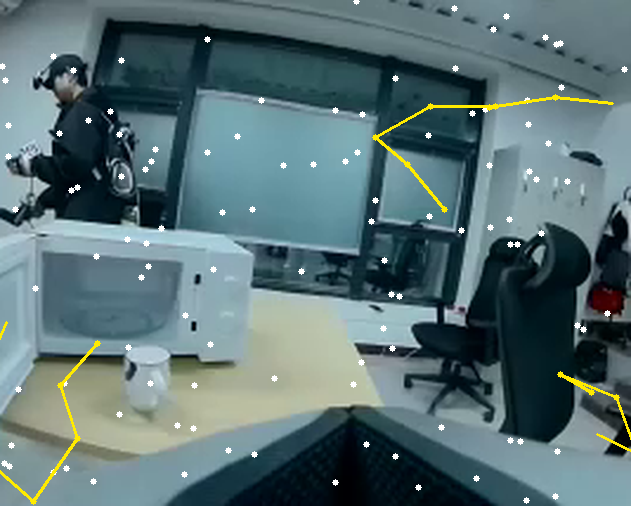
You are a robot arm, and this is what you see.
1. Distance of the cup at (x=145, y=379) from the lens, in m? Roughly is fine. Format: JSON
{"estimate_m": 0.5}
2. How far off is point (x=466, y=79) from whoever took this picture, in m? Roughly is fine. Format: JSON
{"estimate_m": 3.0}
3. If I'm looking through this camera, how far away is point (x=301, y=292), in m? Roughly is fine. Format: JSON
{"estimate_m": 3.1}
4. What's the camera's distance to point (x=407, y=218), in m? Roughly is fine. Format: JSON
{"estimate_m": 3.1}
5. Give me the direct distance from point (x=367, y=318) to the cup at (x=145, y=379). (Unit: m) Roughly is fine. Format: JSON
{"estimate_m": 2.4}
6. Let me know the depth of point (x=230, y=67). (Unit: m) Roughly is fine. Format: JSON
{"estimate_m": 2.9}
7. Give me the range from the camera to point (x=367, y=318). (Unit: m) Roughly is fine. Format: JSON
{"estimate_m": 2.8}
